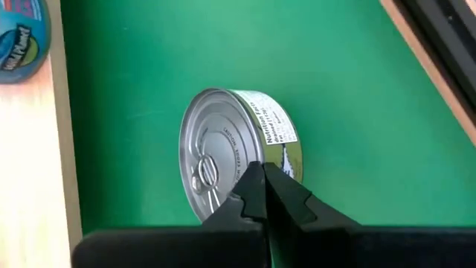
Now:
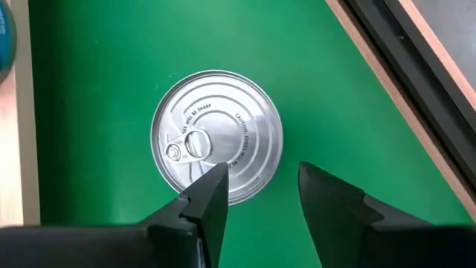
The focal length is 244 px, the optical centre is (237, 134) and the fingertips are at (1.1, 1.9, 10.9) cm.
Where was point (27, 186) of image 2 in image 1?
[68, 179]
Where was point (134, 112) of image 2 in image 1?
[164, 99]
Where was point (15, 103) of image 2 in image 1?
[52, 91]
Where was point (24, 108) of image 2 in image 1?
[61, 96]
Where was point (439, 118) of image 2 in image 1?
out of view
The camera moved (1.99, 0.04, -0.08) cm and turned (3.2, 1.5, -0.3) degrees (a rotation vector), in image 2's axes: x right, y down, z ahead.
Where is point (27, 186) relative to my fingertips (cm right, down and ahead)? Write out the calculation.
In image 1: (68, 179)
Lens distortion: small
With the camera's turn undone = (68, 179) rotated by (-3.2, -1.5, 0.3) degrees = (56, 193)
Parallax in x = 56 − 27 = 29 px
Pixels from centre = 56 − 237 = -181 px
Depth = (focal length × move right − pixels from centre × move ahead) ÷ parallax = (244 × 1.99 − (-181) × (-0.08)) ÷ 29 = (485.56 − 14.48) ÷ 29 = 471.08 ÷ 29 = 16.2 cm
Right of the camera ≈ -14.1 cm
Down from the camera ≈ 3.5 cm
From the fingertips = (right, down, depth) − fingertips = (-14.1, 3.5, 16.2) − (1.1, 1.9, 10.9) = (-15.2, 1.6, 5.3) cm
Between the fingers? no
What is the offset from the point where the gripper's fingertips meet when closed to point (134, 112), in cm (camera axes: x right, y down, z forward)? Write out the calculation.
In image 1: (164, 99)
Lens distortion: small
With the camera's turn undone = (164, 99) rotated by (-3.2, -1.5, 0.3) degrees = (158, 112)
Parallax in x = 158 − 134 = 24 px
Pixels from centre = 158 − 237 = -79 px
Depth = (focal length × move right − pixels from centre × move ahead) ÷ parallax = (244 × 1.99 − (-79) × (-0.08)) ÷ 24 = (485.56 − 6.32) ÷ 24 = 479.24 ÷ 24 = 20.0 cm
Right of the camera = (x − centre x) × depth ÷ focal length = (134 − 237) × 20.0 ÷ 244 = -8.4 cm
Down from the camera = (y − centre y) × depth ÷ focal length = (112 − 134) × 20.0 ÷ 244 = -1.8 cm
From the fingertips = (right, down, depth) − fingertips = (-8.4, -1.8, 20.0) − (1.1, 1.9, 10.9) = (-9.5, -3.7, 9.1) cm
Between the fingers? no
